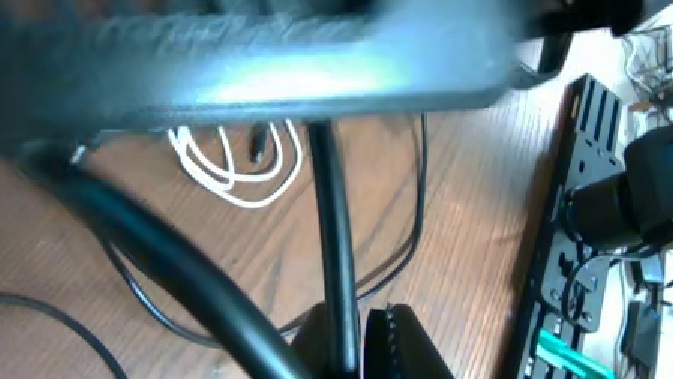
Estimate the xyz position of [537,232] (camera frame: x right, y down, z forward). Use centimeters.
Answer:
(19.3, 4.2, 45.8)

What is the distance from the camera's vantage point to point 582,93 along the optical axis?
1.756ft

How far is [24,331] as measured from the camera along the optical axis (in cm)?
28.5

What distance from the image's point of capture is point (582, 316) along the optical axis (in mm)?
416

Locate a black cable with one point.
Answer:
(329, 222)

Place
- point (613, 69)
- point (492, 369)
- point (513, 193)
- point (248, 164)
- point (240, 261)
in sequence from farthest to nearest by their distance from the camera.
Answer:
1. point (613, 69)
2. point (513, 193)
3. point (492, 369)
4. point (248, 164)
5. point (240, 261)

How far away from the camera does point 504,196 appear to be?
0.461 m

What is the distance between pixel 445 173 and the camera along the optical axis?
0.442 m

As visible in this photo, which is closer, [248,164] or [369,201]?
[248,164]

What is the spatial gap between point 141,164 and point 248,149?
0.246 feet

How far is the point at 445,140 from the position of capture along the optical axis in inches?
17.94

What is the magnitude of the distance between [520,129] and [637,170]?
14.1cm

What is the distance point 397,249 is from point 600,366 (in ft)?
0.678

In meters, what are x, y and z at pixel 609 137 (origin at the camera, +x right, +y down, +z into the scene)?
(0.306, -0.059, 0.523)

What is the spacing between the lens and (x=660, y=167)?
35.8cm

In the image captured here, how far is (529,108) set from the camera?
1.703 ft

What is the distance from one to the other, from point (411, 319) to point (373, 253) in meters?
0.301

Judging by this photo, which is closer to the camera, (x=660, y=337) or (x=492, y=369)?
(x=492, y=369)
